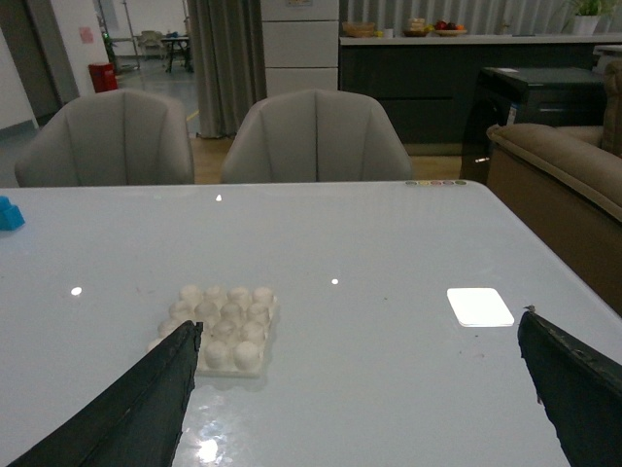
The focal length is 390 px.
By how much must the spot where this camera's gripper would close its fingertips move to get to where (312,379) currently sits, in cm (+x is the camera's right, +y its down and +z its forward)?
(-0.7, 13.0, 31.5)

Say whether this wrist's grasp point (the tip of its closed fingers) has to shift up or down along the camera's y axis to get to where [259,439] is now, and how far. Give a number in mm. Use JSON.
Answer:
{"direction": "down", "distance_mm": 164}

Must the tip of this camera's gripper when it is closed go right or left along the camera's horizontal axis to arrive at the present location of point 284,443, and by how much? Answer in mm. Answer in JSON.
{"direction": "left", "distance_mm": 33}

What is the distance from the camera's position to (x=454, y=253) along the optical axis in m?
0.63

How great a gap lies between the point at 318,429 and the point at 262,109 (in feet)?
2.56

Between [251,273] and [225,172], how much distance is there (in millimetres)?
407

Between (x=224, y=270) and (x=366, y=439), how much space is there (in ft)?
1.09

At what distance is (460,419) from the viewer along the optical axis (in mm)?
371

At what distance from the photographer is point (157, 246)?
2.174 ft

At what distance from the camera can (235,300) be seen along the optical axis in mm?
501

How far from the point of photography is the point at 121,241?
0.68 metres

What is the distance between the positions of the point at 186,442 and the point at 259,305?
6.87 inches

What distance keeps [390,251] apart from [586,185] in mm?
829

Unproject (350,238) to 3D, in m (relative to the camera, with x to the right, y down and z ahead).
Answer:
(0.067, 0.001, 0.675)

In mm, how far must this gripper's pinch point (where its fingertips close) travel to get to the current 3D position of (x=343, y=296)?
444

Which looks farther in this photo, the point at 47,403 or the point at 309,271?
the point at 309,271

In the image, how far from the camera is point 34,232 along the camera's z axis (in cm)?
71.3

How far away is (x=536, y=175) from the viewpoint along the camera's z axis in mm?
1327

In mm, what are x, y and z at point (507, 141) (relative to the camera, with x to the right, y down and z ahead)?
(761, -375, 1492)

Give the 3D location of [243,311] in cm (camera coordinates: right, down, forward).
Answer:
(-8.6, 9.2, 48.7)

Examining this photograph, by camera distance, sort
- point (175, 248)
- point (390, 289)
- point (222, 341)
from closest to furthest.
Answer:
1. point (222, 341)
2. point (390, 289)
3. point (175, 248)

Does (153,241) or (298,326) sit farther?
(153,241)

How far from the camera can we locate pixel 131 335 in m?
0.47

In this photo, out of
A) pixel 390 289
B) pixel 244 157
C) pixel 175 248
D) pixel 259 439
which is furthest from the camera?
pixel 244 157

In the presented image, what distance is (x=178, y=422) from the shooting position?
3.48 inches

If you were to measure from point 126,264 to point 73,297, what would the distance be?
0.10 metres

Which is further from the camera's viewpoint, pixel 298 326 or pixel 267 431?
pixel 298 326
